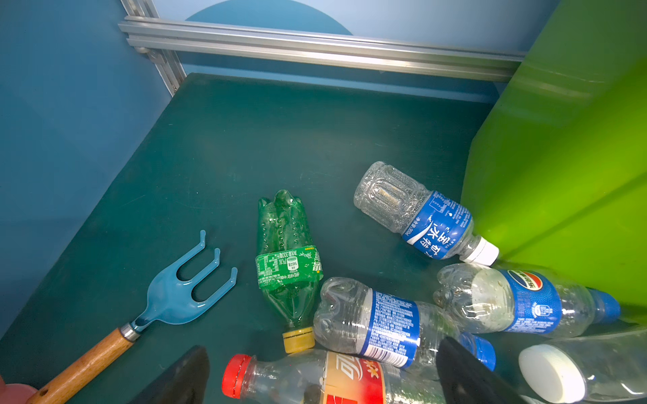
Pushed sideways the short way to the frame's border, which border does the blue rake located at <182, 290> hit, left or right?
left
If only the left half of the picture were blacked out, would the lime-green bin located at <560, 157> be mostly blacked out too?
no
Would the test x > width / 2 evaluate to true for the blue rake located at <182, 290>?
no
